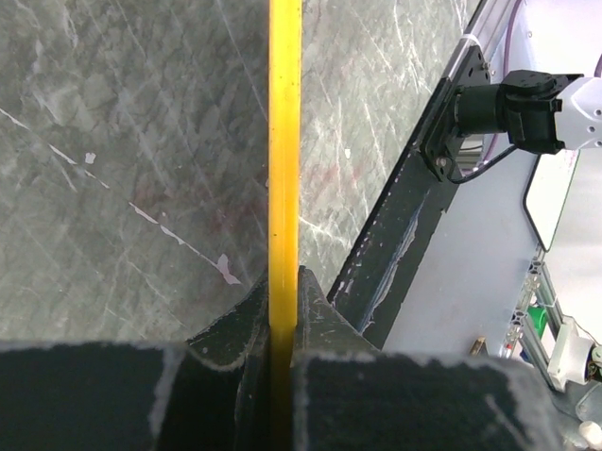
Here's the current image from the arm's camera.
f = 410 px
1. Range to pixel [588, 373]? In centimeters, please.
95.9
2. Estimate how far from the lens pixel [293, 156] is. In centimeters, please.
9.8
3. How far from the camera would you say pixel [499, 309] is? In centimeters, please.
75.1
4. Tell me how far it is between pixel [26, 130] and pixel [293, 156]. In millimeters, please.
211
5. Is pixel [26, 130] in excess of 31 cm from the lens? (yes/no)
no
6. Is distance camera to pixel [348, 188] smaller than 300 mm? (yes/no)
no
